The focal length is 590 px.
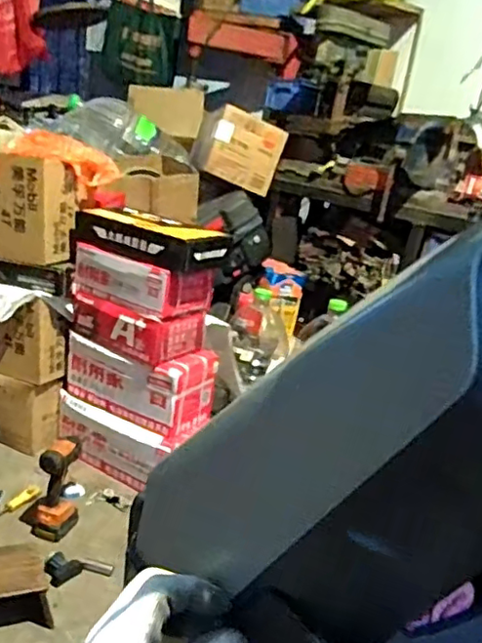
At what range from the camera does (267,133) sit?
2516 millimetres

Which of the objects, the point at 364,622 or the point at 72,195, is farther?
the point at 72,195

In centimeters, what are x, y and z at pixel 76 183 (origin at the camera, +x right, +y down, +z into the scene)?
(-45.5, -36.7, 168.5)

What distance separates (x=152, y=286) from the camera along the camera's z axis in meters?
1.525

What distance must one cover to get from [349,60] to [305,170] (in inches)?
17.50

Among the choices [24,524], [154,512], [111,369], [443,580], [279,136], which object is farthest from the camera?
[279,136]

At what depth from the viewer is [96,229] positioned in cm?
163.8

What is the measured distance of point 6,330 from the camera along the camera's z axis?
170.2cm

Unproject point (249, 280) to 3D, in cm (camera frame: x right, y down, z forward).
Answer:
(2.8, -15.9, 259.0)

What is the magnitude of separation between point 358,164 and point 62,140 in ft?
4.366

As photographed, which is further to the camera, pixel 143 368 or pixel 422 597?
pixel 143 368

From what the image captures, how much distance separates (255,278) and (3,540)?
161.1cm

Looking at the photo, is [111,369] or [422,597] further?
[111,369]

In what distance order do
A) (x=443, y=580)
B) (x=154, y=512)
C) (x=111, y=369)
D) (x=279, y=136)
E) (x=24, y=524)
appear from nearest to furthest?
(x=443, y=580) → (x=154, y=512) → (x=24, y=524) → (x=111, y=369) → (x=279, y=136)

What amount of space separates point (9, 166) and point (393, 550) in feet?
5.025

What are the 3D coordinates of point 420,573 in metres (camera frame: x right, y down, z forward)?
(0.096, 0.135, 0.307)

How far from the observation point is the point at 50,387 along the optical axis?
1.772 meters

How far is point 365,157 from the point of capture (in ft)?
8.536

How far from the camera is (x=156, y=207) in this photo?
223.0 cm

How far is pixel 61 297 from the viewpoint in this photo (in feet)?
5.460

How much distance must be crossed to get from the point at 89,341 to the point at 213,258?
17.68 inches

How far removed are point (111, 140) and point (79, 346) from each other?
128.0 centimetres

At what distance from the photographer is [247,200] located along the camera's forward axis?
257.8cm
